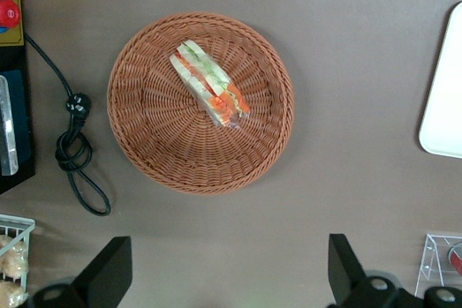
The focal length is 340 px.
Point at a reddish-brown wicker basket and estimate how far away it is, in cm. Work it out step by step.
Pixel: (167, 137)
Opposite edges: (108, 103), (293, 103)
Apparent span = 293 - 108 = 185 px
True span ≈ 29.0 cm
Depth = focal length · true span / apparent span = 340 · 29.0 / 185 = 53.3 cm
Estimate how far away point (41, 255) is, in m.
0.63
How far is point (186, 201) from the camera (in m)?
0.62
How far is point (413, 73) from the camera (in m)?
0.58
